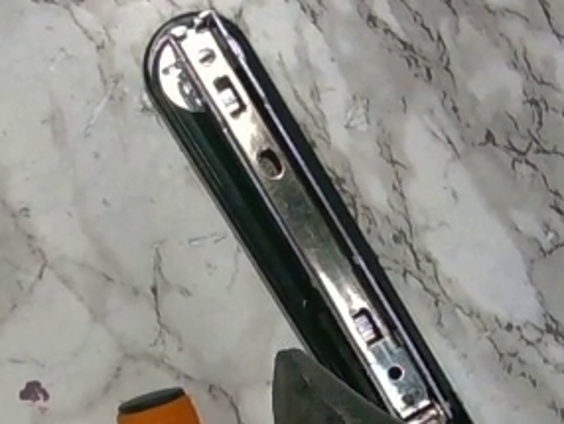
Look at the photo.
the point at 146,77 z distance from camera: 259 millimetres
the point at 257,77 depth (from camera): 237 millimetres
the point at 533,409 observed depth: 258 millimetres
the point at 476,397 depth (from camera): 257 millimetres
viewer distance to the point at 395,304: 234 millimetres
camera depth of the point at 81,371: 247 millimetres
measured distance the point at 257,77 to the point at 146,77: 44 millimetres
